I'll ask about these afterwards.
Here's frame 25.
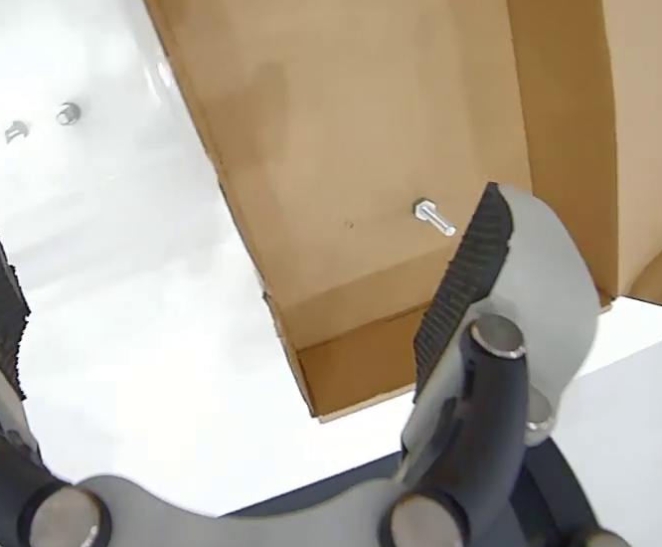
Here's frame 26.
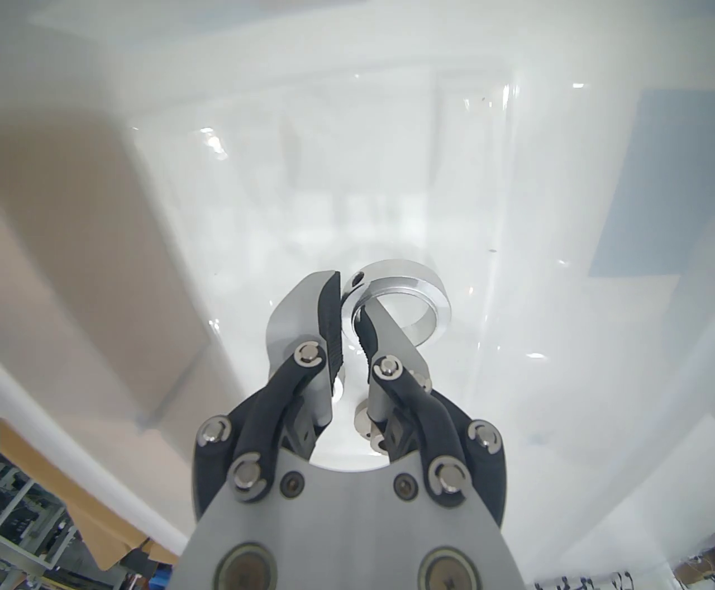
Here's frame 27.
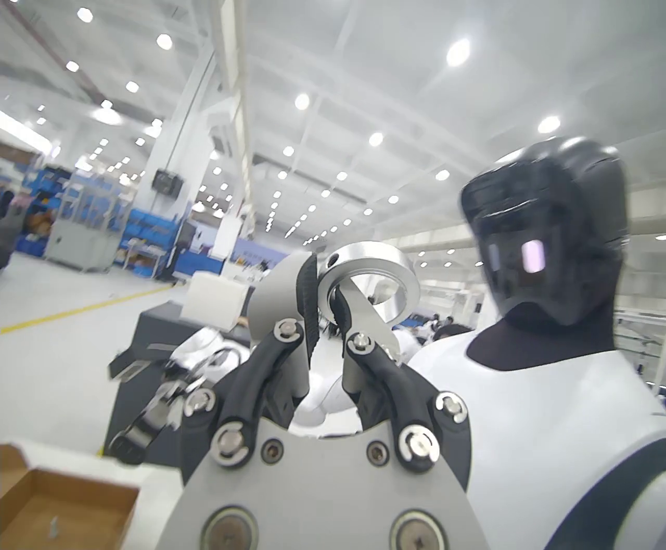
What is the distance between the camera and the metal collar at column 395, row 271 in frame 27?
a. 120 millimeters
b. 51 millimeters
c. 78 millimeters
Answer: a
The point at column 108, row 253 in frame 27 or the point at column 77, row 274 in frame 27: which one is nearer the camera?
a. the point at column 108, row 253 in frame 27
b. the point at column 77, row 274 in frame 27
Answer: b
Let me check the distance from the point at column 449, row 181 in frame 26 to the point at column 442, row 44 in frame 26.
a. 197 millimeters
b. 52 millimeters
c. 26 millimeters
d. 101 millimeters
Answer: b
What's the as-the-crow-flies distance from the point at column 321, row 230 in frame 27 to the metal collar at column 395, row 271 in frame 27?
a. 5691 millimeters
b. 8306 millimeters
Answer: b
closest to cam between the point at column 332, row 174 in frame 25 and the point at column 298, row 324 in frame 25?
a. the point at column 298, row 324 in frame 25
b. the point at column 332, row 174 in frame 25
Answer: b
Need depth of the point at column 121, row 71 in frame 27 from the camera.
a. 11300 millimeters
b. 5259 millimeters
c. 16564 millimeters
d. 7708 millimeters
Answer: b
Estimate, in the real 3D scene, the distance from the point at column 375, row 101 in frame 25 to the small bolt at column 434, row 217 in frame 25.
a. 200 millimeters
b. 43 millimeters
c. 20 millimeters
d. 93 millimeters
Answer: d
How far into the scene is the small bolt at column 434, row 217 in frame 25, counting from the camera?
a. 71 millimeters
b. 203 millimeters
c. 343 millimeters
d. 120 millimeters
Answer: c
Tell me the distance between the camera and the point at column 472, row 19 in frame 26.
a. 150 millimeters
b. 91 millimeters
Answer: b
